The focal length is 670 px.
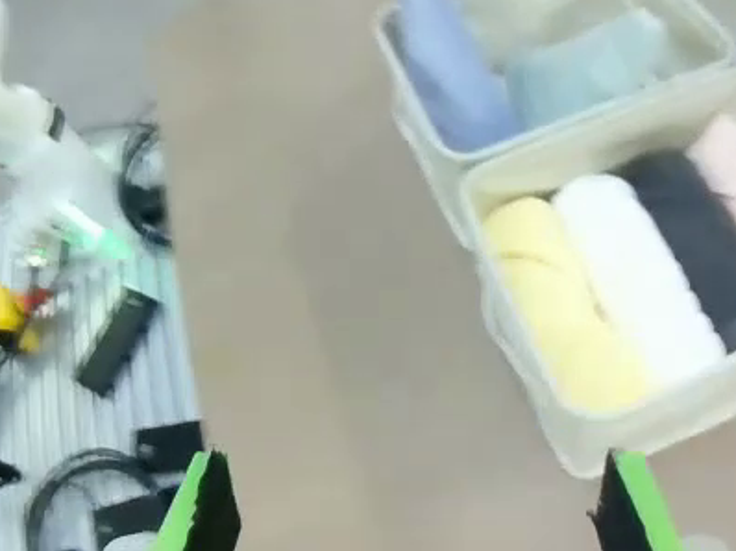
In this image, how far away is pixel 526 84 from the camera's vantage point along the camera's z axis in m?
0.608

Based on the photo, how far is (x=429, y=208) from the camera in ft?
2.165

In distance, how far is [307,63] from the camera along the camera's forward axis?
0.806m

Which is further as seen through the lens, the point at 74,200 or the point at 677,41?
the point at 74,200

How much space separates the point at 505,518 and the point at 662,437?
139mm

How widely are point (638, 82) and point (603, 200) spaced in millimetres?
102

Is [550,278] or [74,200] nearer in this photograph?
[550,278]

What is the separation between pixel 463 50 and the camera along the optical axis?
0.577m

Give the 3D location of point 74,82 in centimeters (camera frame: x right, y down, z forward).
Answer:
(-116.0, -76.1, 240.9)

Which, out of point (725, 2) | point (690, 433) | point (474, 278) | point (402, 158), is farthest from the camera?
point (725, 2)

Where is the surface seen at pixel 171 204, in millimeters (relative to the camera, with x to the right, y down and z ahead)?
(-229, -82, 755)

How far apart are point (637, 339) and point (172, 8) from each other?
2.485 m

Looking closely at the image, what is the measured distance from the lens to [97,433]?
2.642 feet

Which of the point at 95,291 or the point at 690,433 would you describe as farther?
the point at 95,291

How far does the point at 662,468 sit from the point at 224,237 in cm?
49.1

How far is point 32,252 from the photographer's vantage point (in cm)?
91.2

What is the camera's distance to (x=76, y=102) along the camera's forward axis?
2.335 meters

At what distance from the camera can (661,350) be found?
17.75 inches

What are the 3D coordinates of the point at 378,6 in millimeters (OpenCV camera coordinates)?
(12, -349, 825)

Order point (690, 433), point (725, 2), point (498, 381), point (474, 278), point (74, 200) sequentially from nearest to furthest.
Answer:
point (690, 433) < point (498, 381) < point (474, 278) < point (74, 200) < point (725, 2)

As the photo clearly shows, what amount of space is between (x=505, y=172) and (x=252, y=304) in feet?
0.956

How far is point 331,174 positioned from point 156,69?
367 millimetres

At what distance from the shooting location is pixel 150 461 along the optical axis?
0.751 m
